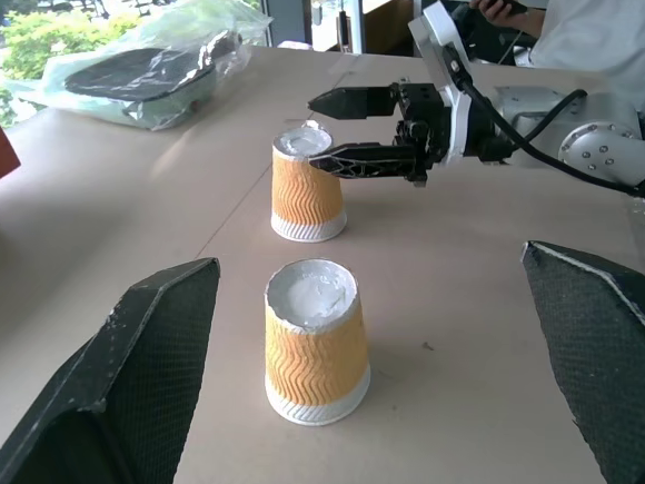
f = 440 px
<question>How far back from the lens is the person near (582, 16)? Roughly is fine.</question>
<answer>I'd estimate 38 inches.</answer>
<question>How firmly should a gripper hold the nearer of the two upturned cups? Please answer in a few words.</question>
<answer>Gently, to avoid crushing it.</answer>
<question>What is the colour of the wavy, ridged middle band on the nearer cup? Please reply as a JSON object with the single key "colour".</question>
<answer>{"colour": "orange"}</answer>
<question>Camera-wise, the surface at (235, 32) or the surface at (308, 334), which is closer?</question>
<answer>The surface at (308, 334).</answer>
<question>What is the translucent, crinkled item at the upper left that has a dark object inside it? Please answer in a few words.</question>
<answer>A plastic bag.</answer>
